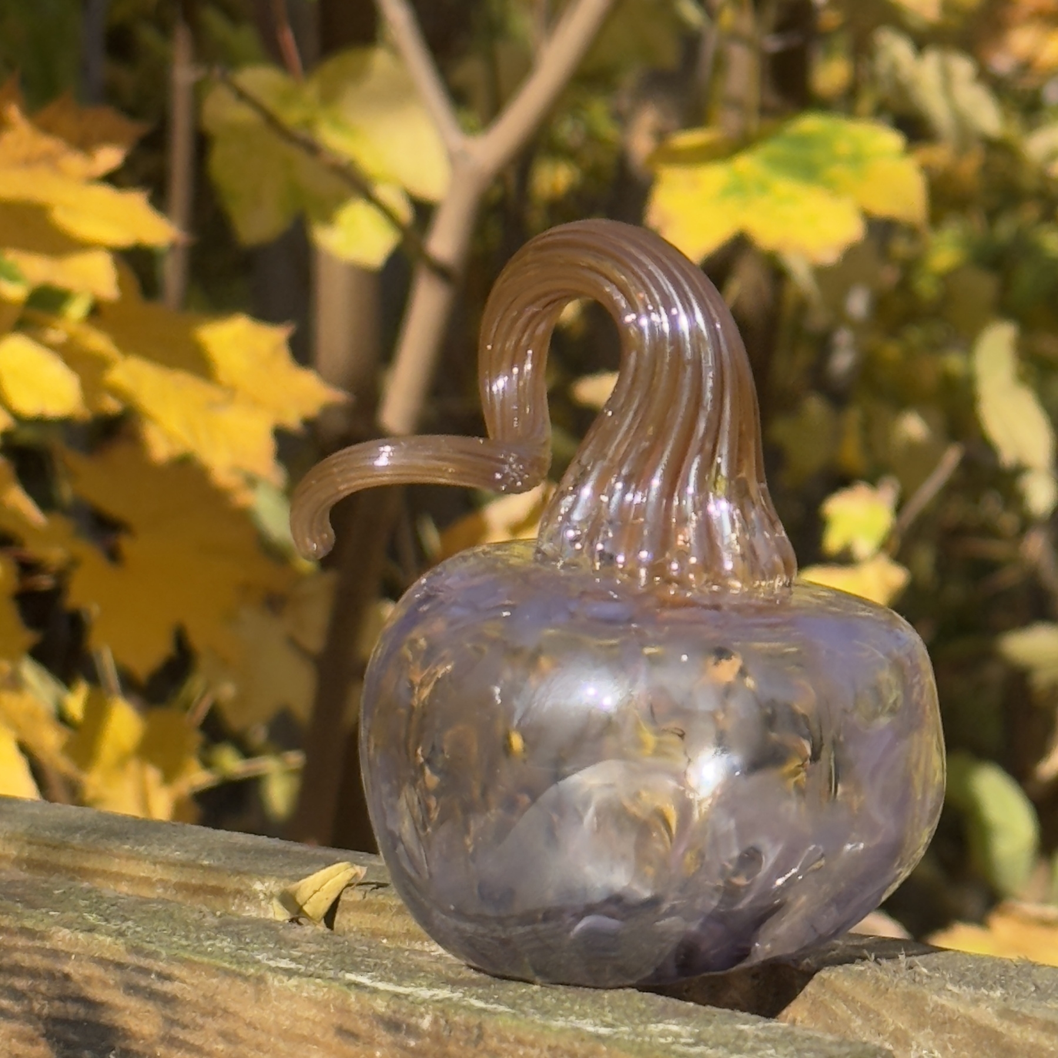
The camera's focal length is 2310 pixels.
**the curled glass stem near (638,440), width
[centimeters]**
7.5 centimeters

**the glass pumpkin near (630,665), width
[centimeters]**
9.0 centimeters

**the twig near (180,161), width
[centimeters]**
0.8 centimeters

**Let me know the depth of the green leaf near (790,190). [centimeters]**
67.5 centimeters

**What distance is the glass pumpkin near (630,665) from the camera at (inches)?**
14.4 inches

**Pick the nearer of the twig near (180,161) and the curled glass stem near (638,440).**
the curled glass stem

